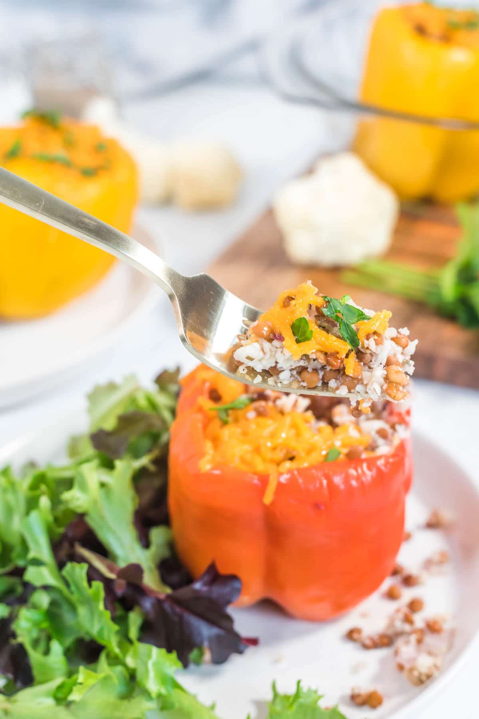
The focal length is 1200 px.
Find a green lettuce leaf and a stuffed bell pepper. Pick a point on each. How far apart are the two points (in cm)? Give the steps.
Green lettuce leaf: at (117, 516), depth ~ 43.1 cm
Stuffed bell pepper: at (287, 492), depth ~ 40.1 cm
Offset across the image ~ 6.1 cm
Depth offset = 43.1 - 40.1 = 3.0 cm
Straight-line distance = sqrt(offset across the image**2 + depth offset**2) = sqrt(6.1**2 + 3.0**2) = 6.8 cm
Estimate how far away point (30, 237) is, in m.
0.591
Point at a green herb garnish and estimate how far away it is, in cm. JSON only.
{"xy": [345, 317], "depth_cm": 37.8}
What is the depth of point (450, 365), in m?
0.563
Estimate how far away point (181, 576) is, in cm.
43.7
